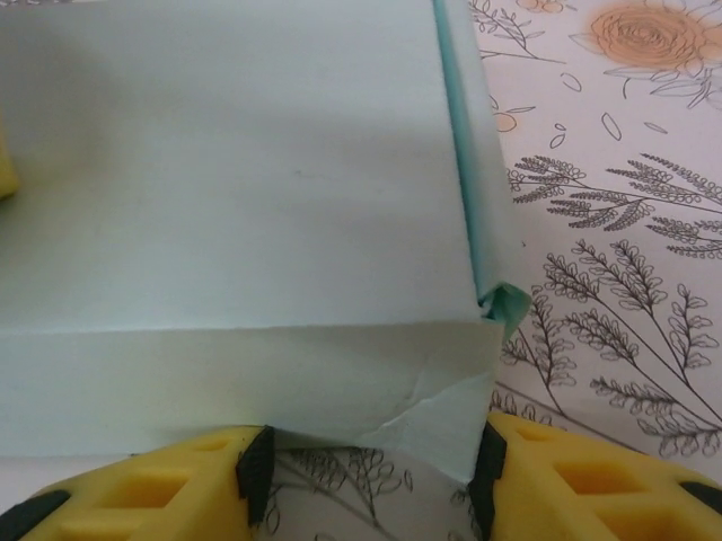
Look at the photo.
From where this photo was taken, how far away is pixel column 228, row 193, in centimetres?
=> 8.0 cm
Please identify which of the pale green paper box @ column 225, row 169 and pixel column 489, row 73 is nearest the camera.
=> the pale green paper box @ column 225, row 169
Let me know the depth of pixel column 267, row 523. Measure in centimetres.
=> 8.9 cm
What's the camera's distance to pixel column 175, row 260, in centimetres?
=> 7.3 cm
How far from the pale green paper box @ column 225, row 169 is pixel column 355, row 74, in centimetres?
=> 3.7 cm
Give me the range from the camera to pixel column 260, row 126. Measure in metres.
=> 0.089 m
